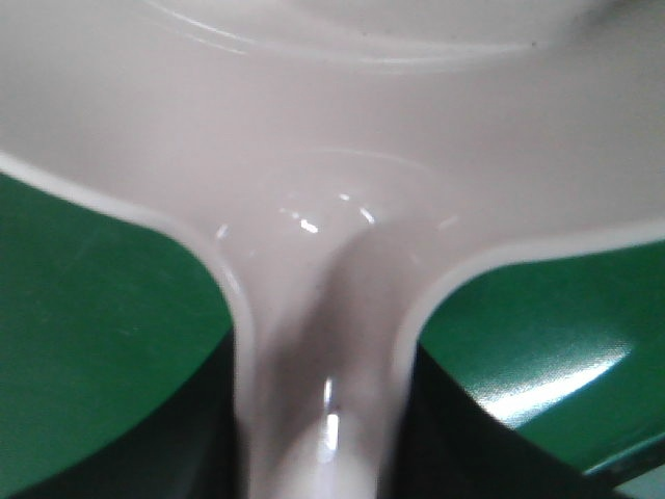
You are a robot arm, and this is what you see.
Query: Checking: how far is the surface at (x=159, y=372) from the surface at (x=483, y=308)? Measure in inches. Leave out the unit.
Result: 5.4
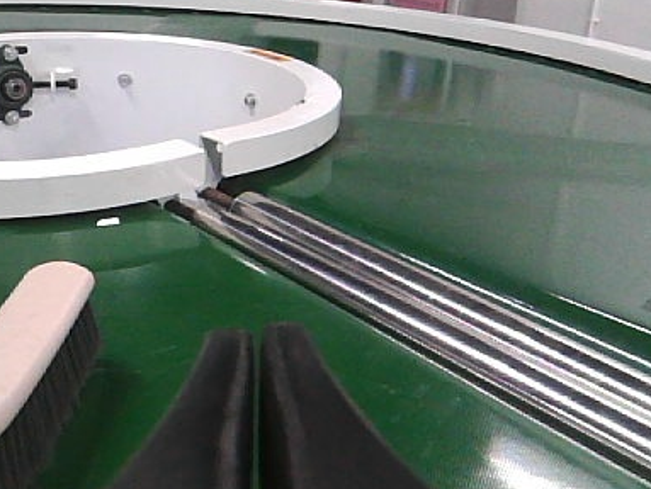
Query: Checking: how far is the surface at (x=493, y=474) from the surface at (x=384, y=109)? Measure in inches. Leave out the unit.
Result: 26.3
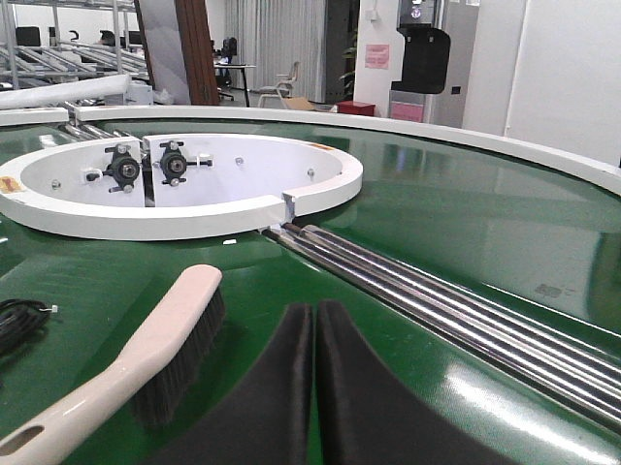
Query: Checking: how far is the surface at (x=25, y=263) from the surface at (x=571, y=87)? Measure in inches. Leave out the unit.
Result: 134.5
